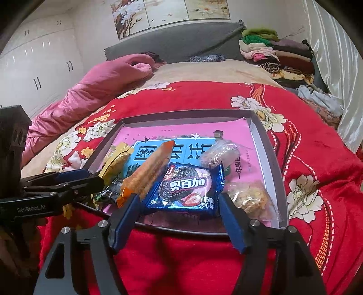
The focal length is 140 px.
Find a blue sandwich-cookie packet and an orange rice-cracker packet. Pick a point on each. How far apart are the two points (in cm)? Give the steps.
Blue sandwich-cookie packet: pixel (188, 188), depth ≈ 12.4 cm
Orange rice-cracker packet: pixel (147, 172), depth ≈ 14.0 cm
Offset across the image ≈ 4.3 cm
Depth offset = 14.0 - 12.4 = 1.6 cm
Total distance = √(offset across the image² + depth offset²) = √(4.3² + 1.6²) = 4.6 cm
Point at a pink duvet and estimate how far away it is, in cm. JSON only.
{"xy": [108, 77], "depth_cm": 58.7}
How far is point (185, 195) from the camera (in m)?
0.120
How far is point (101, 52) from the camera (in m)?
1.628
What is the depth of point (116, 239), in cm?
6.2
